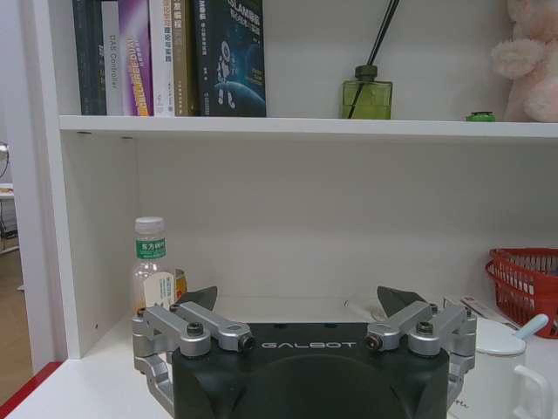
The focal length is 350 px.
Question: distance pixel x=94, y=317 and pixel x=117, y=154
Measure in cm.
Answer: 26.6 centimeters

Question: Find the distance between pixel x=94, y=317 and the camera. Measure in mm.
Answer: 517 millimeters

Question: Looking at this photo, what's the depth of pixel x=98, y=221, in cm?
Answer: 52.6 centimeters

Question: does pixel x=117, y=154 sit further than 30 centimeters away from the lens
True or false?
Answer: true

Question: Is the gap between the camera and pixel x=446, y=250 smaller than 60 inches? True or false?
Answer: true

